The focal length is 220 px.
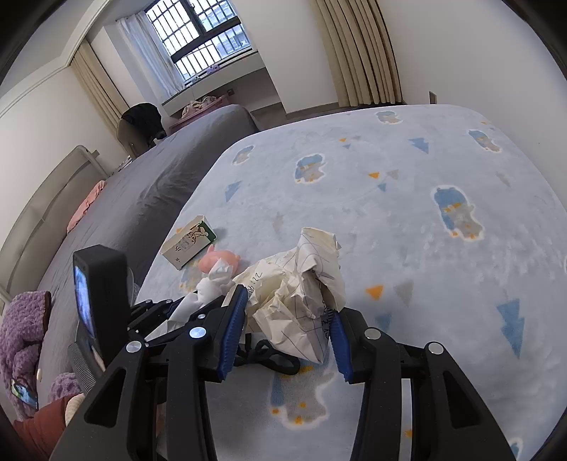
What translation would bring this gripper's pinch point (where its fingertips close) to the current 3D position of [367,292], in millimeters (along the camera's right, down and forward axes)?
(73, 9, 55)

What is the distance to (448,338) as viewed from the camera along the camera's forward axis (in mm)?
128

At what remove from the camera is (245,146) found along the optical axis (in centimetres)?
51.3

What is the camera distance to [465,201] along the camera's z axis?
194mm

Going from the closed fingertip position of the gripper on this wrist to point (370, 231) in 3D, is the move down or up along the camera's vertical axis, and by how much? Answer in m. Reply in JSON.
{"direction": "up", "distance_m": 0.048}

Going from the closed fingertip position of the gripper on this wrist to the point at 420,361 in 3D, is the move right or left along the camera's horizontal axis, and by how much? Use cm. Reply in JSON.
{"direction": "right", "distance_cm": 5.0}

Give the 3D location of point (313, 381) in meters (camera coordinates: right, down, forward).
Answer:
(0.023, 0.115, 0.152)

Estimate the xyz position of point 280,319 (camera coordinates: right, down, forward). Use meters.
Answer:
(-0.002, 0.040, 0.109)

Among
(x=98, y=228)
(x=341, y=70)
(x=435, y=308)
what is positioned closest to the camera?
(x=435, y=308)

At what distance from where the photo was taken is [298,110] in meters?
1.750

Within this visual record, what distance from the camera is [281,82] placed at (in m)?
1.540

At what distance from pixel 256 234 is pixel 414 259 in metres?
0.196

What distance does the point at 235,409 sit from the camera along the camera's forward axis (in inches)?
6.03

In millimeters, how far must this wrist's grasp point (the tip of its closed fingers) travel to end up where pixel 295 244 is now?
128

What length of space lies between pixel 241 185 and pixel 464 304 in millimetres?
376

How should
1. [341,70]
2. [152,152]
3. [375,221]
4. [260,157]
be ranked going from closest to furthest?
[375,221], [260,157], [152,152], [341,70]

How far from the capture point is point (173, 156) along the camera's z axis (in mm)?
706

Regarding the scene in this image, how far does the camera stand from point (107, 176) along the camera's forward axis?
6.082 feet

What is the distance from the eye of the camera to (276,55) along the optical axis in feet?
4.368

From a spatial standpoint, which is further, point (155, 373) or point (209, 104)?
point (209, 104)

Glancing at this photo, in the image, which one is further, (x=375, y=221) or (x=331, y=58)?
(x=331, y=58)

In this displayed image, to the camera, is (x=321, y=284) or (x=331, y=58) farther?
(x=331, y=58)

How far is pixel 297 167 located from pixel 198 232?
0.194 m

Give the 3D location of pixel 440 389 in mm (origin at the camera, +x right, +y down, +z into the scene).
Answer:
(49, 47, 43)

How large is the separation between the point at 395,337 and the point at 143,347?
0.565 feet

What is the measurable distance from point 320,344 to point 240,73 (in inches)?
93.28

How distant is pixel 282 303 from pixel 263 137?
0.504 m
